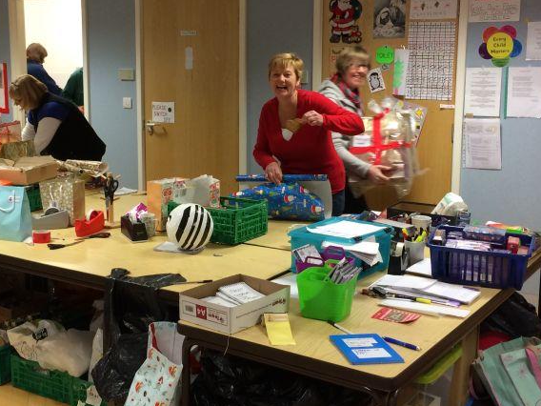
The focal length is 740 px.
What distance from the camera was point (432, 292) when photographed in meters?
2.52

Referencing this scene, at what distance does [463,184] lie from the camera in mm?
4861

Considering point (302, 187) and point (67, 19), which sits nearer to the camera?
point (302, 187)

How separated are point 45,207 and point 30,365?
2.46 ft

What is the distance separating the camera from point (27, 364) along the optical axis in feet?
10.7

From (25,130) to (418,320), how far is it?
3.37 metres

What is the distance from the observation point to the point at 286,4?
5284 mm

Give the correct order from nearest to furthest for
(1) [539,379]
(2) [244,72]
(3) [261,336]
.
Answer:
1. (3) [261,336]
2. (1) [539,379]
3. (2) [244,72]

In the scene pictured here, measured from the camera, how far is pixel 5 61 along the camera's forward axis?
6.88 meters

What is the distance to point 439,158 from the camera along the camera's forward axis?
4.90 metres

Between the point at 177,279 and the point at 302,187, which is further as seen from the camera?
the point at 302,187

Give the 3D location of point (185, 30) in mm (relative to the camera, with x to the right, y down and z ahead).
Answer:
(-677, -1368, 5779)

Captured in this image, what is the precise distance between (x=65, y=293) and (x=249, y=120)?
89.4 inches

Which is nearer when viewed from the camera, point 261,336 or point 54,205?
point 261,336

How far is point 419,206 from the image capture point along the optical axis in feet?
16.0

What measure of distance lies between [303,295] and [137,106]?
165 inches

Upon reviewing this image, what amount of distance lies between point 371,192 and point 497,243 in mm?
2218

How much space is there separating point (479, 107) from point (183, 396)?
3.14 metres

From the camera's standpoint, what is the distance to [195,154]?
594cm

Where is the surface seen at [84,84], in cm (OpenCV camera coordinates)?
(-166, -106, 645)

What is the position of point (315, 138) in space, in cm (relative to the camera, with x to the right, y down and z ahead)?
(23, -33, 377)

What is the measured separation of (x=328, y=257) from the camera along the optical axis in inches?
96.8

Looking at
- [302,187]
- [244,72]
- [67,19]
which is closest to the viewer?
[302,187]
